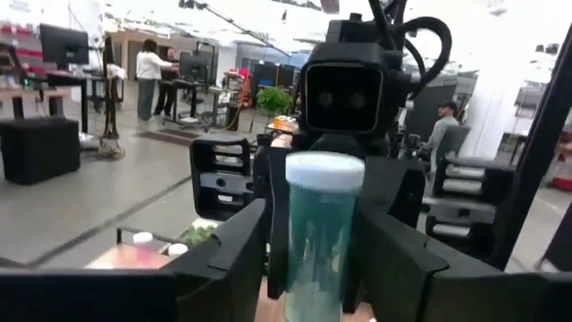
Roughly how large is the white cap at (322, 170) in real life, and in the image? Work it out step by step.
Physical size ≈ 2.4 cm
Edges: (286, 168), (363, 174)
Size in pixels = sqrt((363 - 286)^2 + (174 - 168)^2) = 77 px
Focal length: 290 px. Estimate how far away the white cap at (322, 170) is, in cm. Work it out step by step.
Depth = focal length * physical size / size in pixels = 290 * 2.4 / 77 = 9.0 cm
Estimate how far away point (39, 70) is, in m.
3.24
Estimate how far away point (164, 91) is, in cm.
544.1
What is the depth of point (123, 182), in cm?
300.7
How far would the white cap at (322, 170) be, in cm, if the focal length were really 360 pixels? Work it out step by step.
Depth = focal length * physical size / size in pixels = 360 * 2.4 / 77 = 11.2 cm
